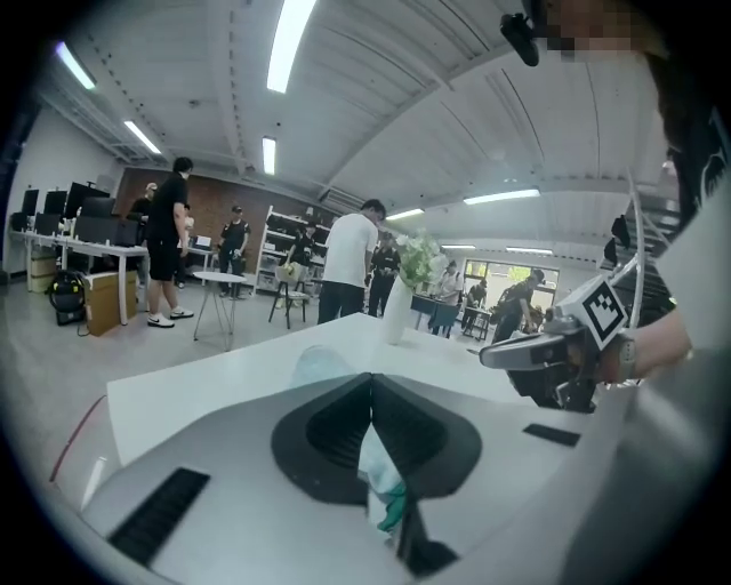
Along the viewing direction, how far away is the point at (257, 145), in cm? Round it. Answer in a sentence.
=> The point at (257, 145) is at a depth of 229 centimetres.
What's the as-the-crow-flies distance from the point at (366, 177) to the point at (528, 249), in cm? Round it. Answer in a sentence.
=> Between the point at (366, 177) and the point at (528, 249), the distance is 435 centimetres.
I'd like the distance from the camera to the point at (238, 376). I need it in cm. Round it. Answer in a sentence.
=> Along the camera's viewing axis, the point at (238, 376) is 21 centimetres out.
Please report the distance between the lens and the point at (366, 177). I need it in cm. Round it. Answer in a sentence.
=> Along the camera's viewing axis, the point at (366, 177) is 318 centimetres out.
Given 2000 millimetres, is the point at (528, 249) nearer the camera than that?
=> nope
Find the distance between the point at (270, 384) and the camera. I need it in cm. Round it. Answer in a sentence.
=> The camera sees the point at (270, 384) at a depth of 22 centimetres.
